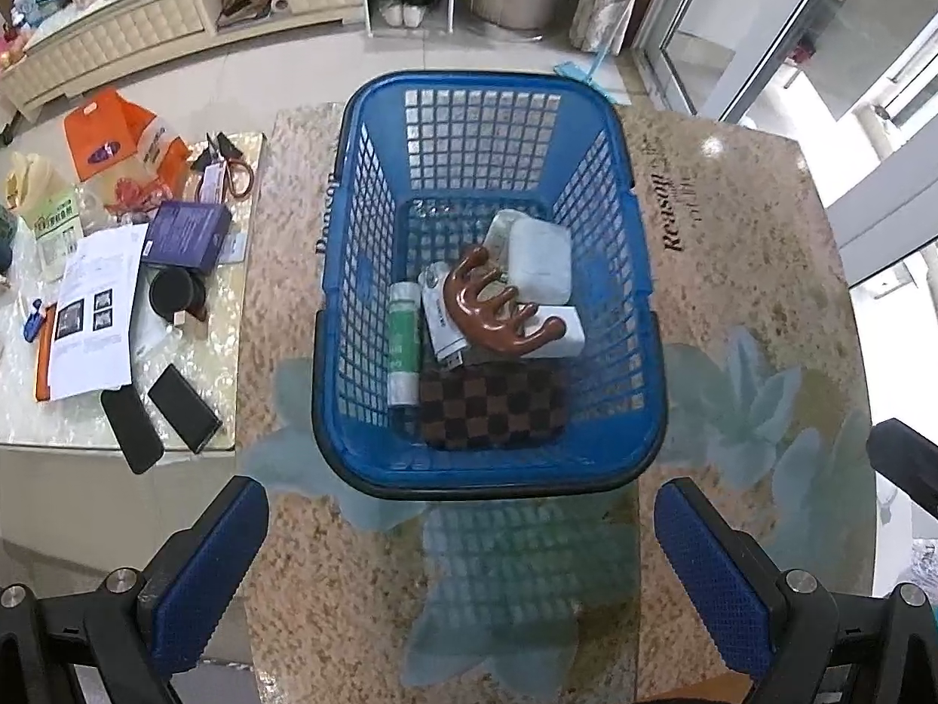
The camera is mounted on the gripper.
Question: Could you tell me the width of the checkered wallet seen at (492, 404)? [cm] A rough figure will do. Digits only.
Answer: 6

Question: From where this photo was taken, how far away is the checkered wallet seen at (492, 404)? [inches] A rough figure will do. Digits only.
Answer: 13

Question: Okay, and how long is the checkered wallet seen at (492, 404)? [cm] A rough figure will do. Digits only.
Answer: 11

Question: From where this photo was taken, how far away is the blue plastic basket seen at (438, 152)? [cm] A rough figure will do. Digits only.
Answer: 34

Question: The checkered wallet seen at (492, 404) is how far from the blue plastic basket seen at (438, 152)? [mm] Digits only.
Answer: 199

